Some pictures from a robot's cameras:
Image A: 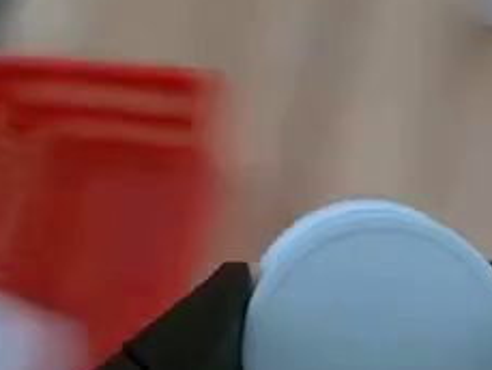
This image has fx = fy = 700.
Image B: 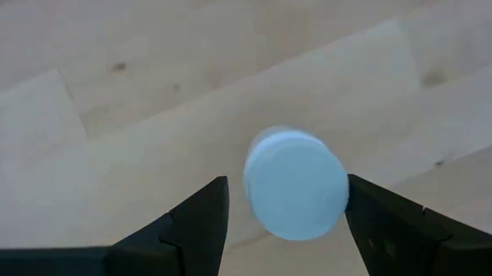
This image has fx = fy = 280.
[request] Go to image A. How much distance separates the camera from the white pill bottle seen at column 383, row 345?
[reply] 8.3 cm
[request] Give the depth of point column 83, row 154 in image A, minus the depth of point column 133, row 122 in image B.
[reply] 13.2 cm
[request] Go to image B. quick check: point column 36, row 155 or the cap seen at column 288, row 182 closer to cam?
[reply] The cap seen at column 288, row 182
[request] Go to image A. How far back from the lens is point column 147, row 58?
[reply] 33.5 cm
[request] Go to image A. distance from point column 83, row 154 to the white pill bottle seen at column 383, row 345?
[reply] 23.9 cm
